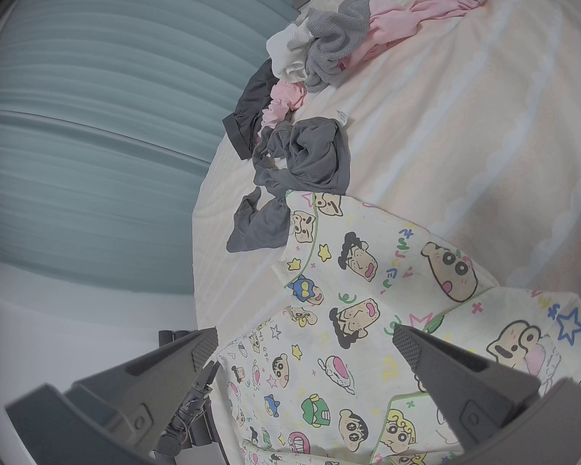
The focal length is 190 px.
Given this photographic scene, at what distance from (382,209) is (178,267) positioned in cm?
213.6

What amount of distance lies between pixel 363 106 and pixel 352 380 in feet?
1.124

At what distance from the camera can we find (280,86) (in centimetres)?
35.3

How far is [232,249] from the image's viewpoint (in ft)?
1.529

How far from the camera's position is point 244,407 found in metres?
0.314

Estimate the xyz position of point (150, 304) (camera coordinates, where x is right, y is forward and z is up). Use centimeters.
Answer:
(-159.7, 174.8, -79.3)

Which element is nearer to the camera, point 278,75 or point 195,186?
point 278,75

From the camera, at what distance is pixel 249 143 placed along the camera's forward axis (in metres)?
0.484

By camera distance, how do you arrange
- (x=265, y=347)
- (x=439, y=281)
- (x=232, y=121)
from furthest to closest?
(x=232, y=121), (x=265, y=347), (x=439, y=281)

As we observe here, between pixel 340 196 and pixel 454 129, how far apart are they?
138mm

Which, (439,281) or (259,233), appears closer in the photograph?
(439,281)

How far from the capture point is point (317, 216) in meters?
0.234

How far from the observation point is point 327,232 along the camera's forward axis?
0.756 ft

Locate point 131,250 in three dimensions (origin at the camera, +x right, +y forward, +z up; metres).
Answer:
(-1.513, 1.465, -0.161)

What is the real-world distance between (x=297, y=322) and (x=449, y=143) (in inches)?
10.88

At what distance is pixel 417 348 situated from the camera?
0.196 ft

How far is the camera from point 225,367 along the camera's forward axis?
40.0 cm

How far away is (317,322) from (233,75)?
4.734 ft

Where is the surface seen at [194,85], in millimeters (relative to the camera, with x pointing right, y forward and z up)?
(-626, 940, 944)

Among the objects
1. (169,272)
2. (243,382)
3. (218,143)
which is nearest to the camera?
(243,382)

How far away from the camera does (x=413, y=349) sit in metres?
0.063

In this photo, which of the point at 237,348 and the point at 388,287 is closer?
the point at 388,287

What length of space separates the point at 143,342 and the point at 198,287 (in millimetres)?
1580
